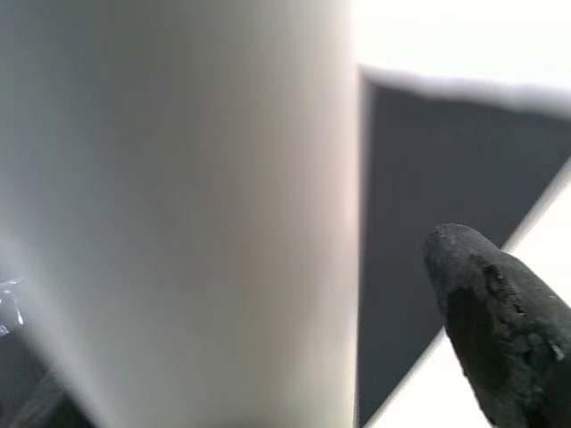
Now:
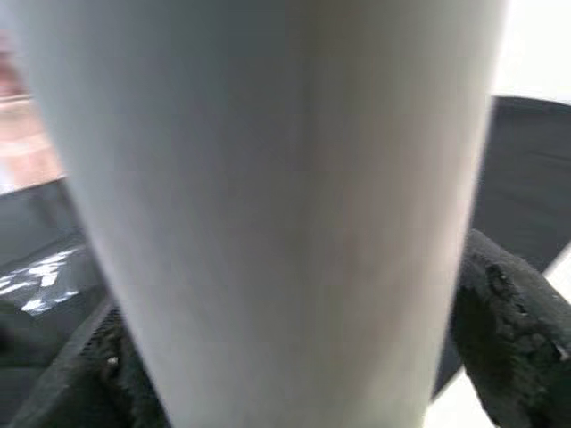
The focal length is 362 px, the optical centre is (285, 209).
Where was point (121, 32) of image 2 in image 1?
out of view
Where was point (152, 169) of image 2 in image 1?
out of view
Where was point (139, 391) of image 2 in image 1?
out of view
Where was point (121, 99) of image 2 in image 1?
out of view
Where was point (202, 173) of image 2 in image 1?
out of view
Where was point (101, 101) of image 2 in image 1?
out of view
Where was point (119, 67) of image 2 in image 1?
out of view
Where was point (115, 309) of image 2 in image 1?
on the gripper
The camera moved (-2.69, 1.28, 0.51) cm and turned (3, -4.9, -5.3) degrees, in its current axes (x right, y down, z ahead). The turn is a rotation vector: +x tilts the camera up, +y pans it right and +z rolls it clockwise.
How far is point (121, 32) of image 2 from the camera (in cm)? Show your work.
In image 1: out of view, so can't triangulate
Depth ≈ 4.2 cm
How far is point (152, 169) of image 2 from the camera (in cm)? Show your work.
In image 1: out of view, so can't triangulate
Depth ≈ 4.8 cm
